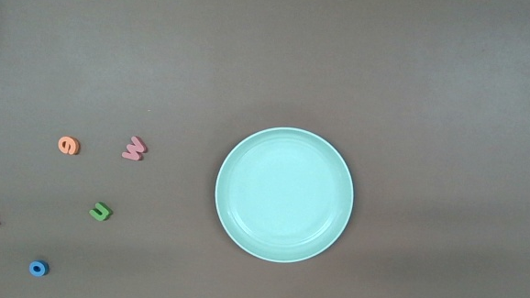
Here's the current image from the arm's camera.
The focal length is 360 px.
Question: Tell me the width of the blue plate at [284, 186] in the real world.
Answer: 20 cm

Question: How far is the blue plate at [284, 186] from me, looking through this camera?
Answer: 53 cm

